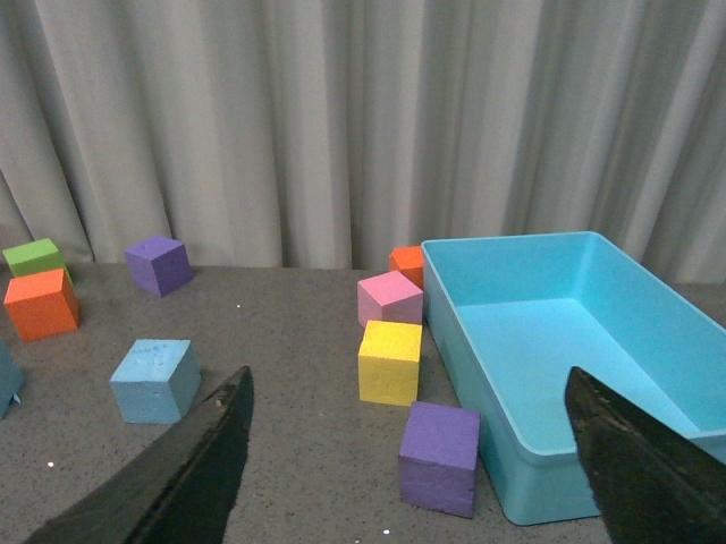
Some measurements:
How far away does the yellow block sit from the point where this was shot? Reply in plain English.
As far as I can tell, the yellow block is 428 mm from the camera.

